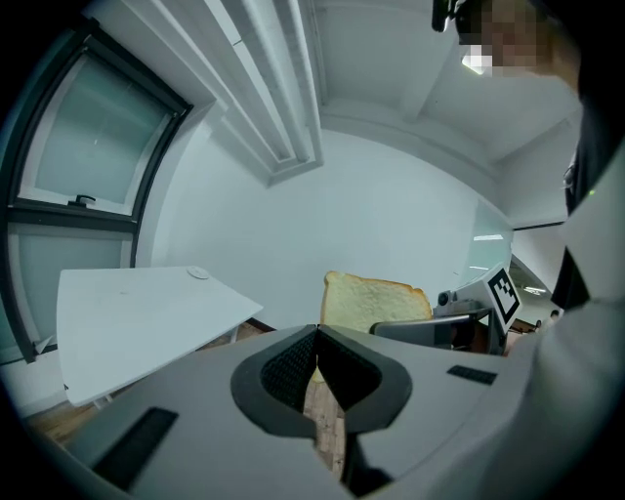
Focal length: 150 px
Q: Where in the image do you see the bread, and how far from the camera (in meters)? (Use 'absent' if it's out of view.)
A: column 376, row 303, 0.14 meters
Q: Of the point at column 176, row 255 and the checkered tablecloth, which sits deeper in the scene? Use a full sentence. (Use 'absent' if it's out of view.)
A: absent
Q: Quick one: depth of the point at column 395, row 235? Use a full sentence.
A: The distance between the lens and the point at column 395, row 235 is 1.31 meters.
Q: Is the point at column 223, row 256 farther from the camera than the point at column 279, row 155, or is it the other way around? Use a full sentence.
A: Of the pair the point at column 223, row 256 and the point at column 279, row 155, the one farther out is the point at column 279, row 155.
